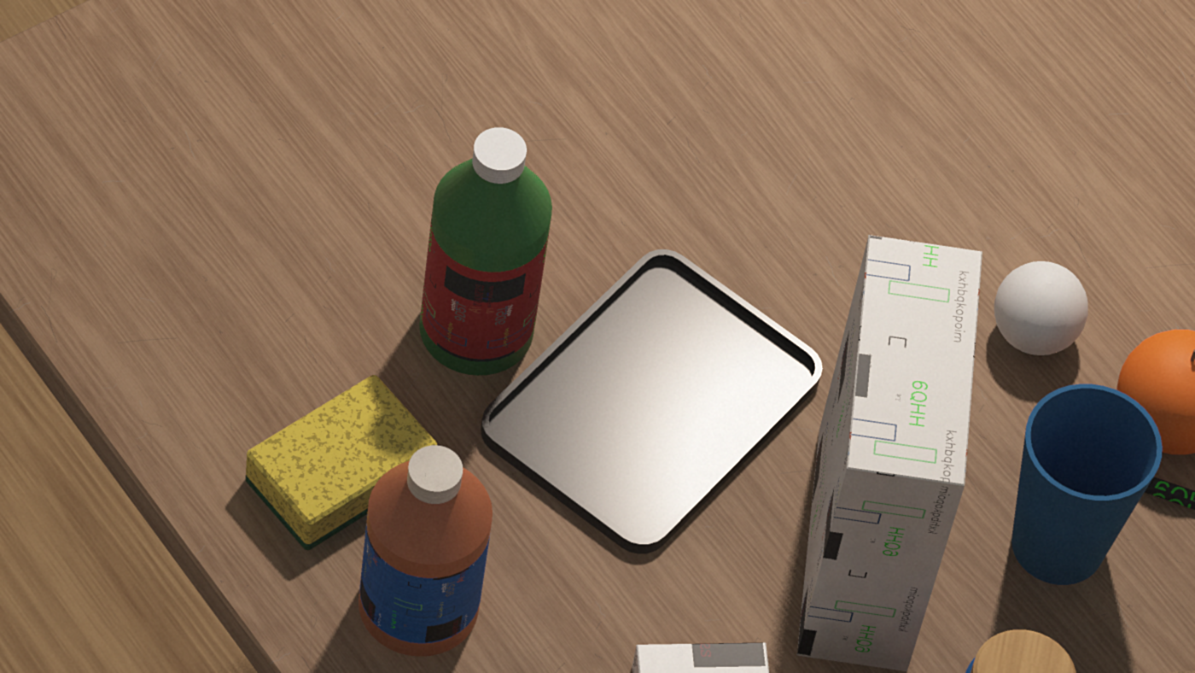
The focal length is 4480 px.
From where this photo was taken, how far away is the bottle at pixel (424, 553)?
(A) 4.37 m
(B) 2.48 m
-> B
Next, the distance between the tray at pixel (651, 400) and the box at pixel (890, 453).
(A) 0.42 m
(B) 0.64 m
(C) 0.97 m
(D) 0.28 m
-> D
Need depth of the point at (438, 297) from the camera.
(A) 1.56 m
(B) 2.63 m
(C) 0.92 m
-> B
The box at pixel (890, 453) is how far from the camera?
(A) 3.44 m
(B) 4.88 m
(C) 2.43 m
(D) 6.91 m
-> C
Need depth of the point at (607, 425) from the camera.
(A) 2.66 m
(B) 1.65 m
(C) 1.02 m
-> A
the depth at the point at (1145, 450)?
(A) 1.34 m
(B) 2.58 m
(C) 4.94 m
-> B
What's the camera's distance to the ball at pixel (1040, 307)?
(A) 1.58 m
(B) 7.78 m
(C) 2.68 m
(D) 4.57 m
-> C
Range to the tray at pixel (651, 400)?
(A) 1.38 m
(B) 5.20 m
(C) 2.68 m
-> C
